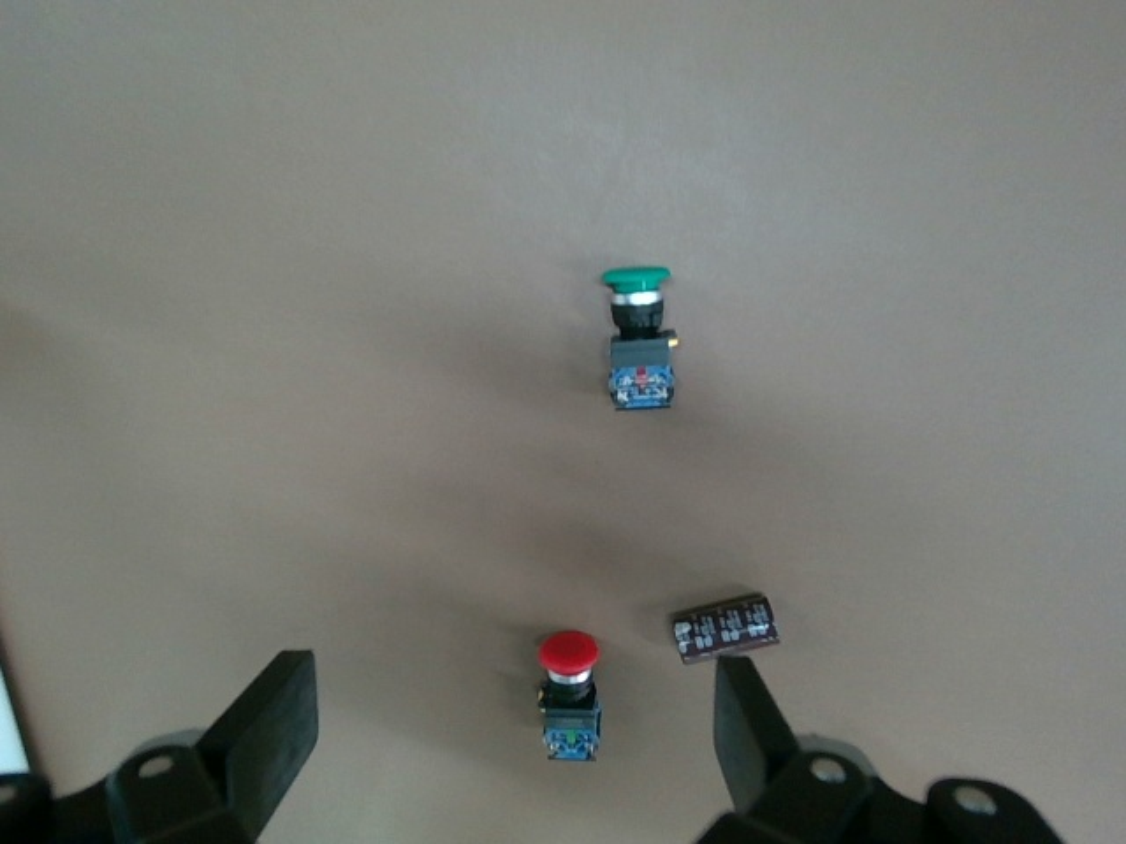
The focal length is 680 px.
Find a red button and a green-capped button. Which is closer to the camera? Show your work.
Red button: at (569, 651), depth: about 43.2 cm
Green-capped button: at (627, 280), depth: about 37.6 cm
Comparison: 37.6 < 43.2
Closer to the camera: green-capped button
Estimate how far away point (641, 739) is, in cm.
46.7
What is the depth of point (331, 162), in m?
0.40
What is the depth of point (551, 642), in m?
0.44
